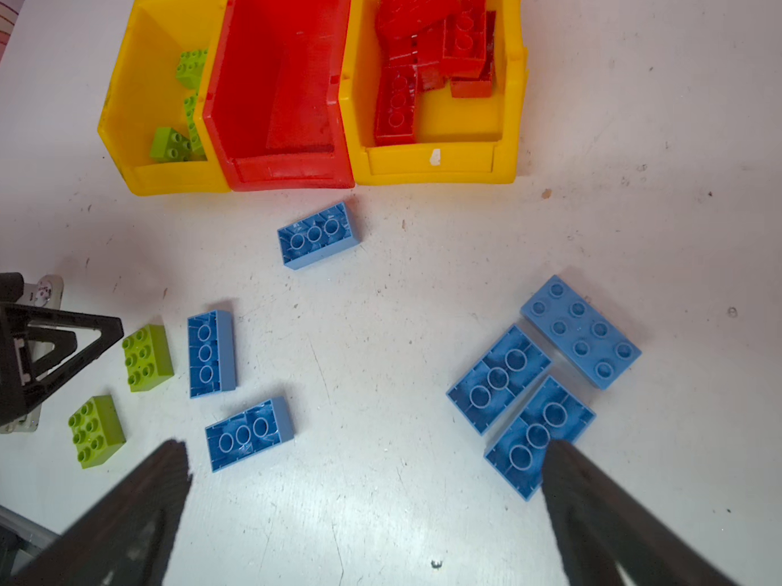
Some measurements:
> Sweeping the green brick @ (95, 423) closer to the blue brick @ (577, 329): fingers go on which side of the green brick @ (95, 423), right or left, in the camera view?
left
> Suppose the blue brick @ (577, 329) and the green brick @ (95, 423) swapped spots. In the image, which side of the blue brick @ (577, 329) would the green brick @ (95, 423) then be on: left or right?
right
> If you spun the picture half a turn, which of the blue brick @ (577, 329) or the green brick @ (95, 423) would sit higher in the frame?
the green brick
